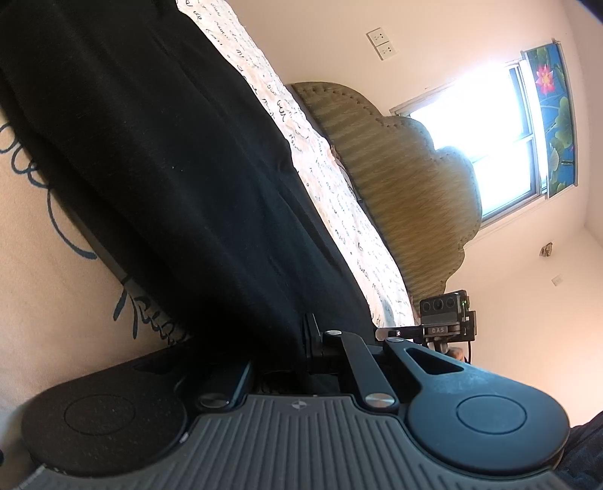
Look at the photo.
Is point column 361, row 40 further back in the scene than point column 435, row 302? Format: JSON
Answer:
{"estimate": true}
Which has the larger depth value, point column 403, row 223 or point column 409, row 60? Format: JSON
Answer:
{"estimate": "point column 403, row 223"}
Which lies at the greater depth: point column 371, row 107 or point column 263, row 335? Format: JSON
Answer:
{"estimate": "point column 371, row 107"}
